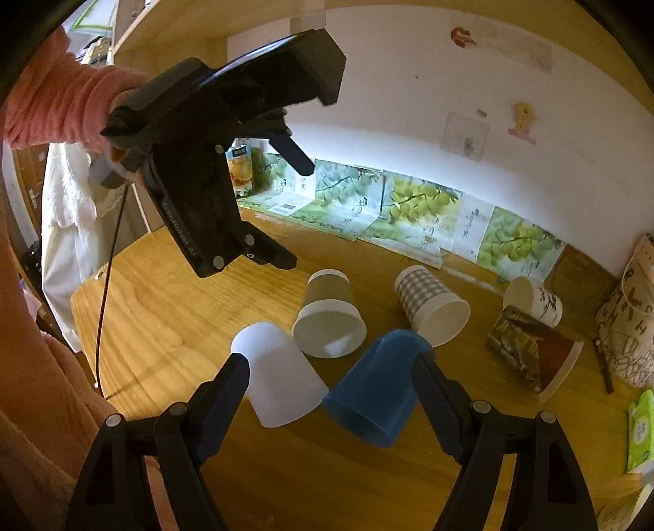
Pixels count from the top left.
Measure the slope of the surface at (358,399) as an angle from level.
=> 14°.
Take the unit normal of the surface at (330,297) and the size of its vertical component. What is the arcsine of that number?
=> 79°.
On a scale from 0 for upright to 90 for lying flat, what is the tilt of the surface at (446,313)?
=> 3°.
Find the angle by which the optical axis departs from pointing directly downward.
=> 51°.
